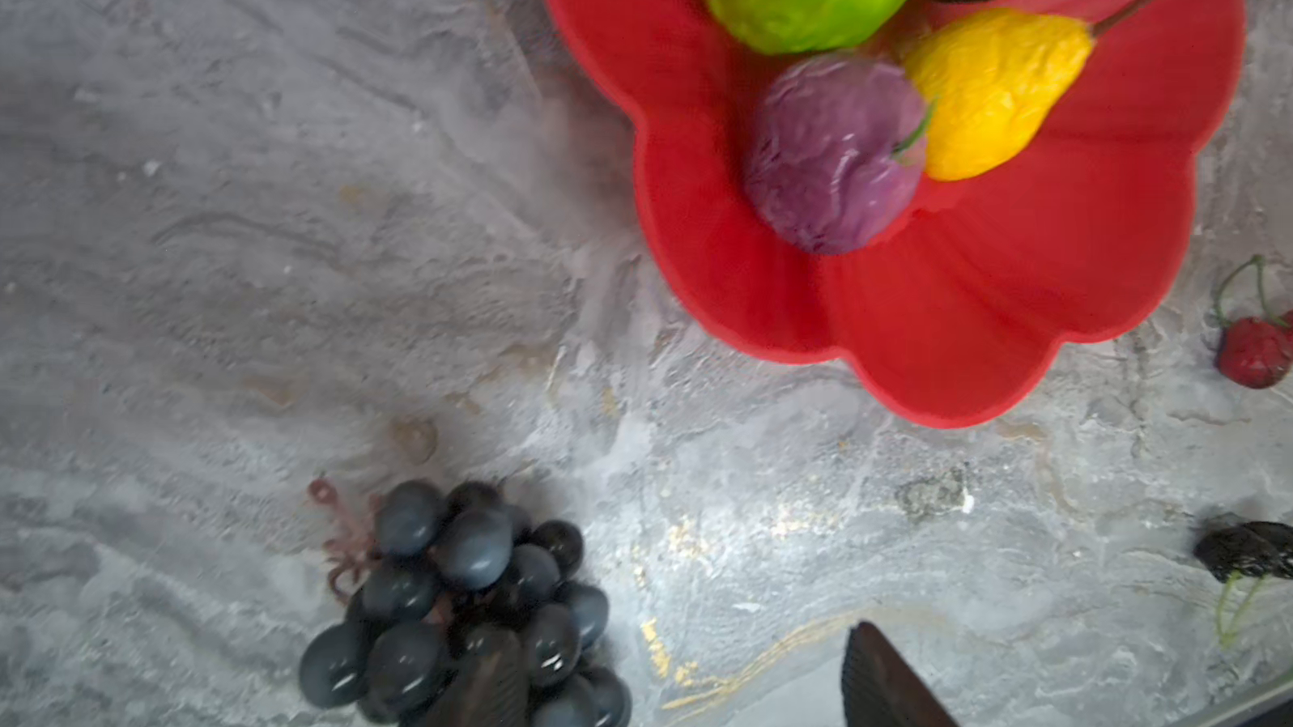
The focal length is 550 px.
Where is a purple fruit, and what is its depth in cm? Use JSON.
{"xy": [835, 164], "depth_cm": 16.0}
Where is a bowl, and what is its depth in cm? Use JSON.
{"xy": [1030, 259], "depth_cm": 21.7}
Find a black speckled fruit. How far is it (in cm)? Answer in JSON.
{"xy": [333, 667], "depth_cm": 13.1}
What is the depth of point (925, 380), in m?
0.182
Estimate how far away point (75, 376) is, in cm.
15.4
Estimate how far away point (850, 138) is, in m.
0.156
